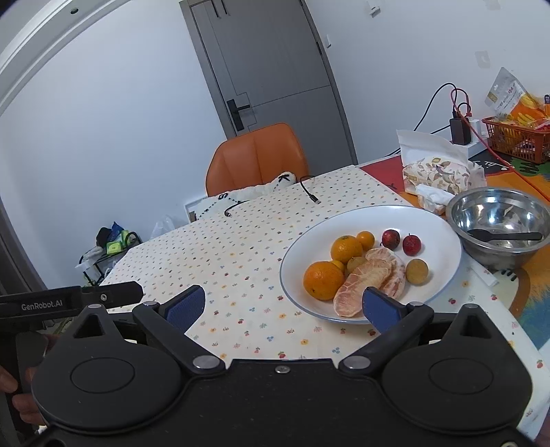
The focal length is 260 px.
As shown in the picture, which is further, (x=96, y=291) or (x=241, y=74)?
(x=241, y=74)

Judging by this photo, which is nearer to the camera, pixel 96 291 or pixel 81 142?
pixel 96 291

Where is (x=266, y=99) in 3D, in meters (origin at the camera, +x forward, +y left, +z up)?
(1.667, 0.118, 0.901)

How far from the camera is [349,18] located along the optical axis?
1.024 metres

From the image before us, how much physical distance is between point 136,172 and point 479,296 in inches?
81.76

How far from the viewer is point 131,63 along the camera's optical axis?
1.381m

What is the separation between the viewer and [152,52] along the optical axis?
138.1 cm

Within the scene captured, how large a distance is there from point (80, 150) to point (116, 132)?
1.284 ft

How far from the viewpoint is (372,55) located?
1.040 meters

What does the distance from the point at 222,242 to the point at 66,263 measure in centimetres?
249.4

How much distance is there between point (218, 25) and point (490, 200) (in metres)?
1.950

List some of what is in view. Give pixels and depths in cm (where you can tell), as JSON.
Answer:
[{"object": "steel bowl", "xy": [498, 224], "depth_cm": 24.3}, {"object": "orange basket", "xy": [516, 139]}, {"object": "tissue pack", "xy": [443, 175], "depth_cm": 34.3}, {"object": "white plate", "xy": [443, 237], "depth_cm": 25.0}, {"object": "peeled citrus", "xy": [375, 275], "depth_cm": 23.7}]

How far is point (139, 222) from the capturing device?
1867 millimetres

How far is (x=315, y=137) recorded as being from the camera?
1.822 m

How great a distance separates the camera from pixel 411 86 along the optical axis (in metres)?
0.883

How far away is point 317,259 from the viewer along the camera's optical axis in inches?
12.88

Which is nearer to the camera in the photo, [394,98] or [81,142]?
[394,98]

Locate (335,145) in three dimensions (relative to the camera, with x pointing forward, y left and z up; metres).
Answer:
(1.865, -0.402, 0.621)
